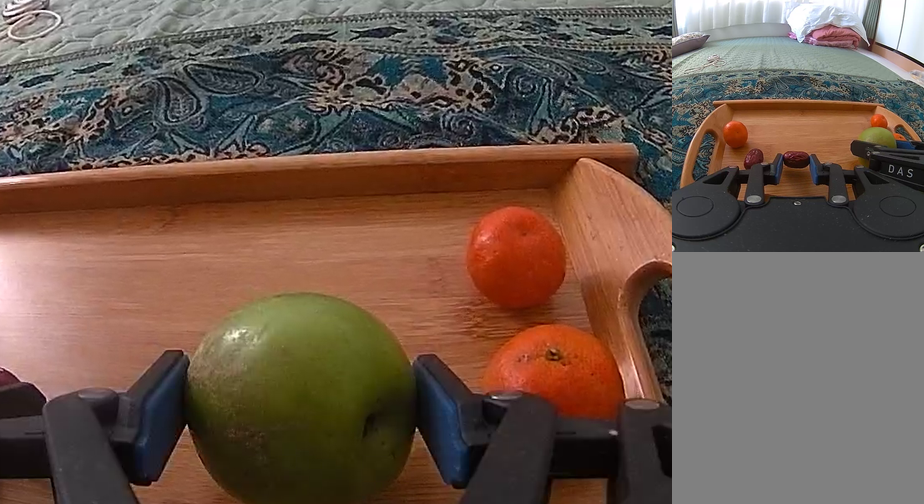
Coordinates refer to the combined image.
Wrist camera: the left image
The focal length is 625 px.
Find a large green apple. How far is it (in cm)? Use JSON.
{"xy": [299, 403], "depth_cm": 11.5}
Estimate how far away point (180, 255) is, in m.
0.258
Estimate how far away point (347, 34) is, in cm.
43.9
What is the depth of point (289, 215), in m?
0.269
